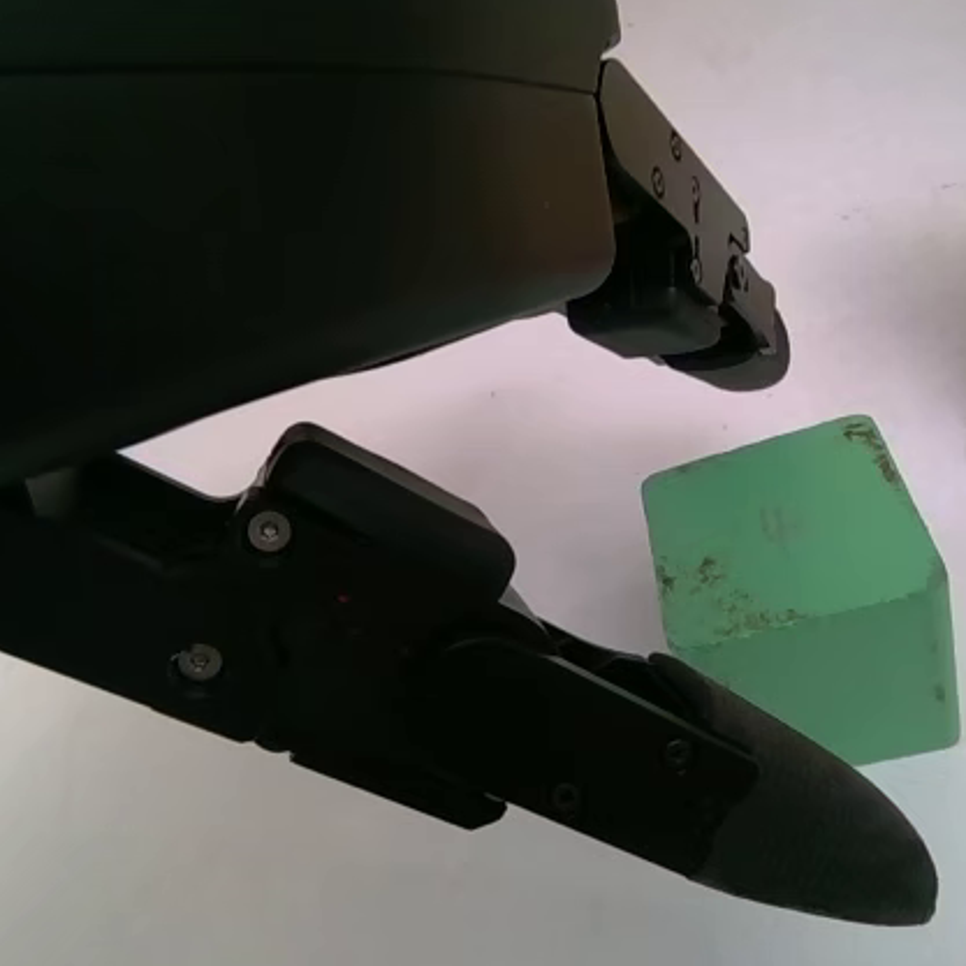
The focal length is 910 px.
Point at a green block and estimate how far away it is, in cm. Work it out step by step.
Pixel: (802, 584)
Endpoints: (668, 639), (944, 570)
Apparent span = √((944 - 668)² + (639 - 570)²) = 284 px
Physical span ≈ 4.7 cm
Distance = focal length · physical span / apparent span = 910 · 4.7 / 284 = 15.1 cm
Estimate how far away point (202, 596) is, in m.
0.079
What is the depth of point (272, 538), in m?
0.080
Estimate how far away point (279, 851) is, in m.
0.223
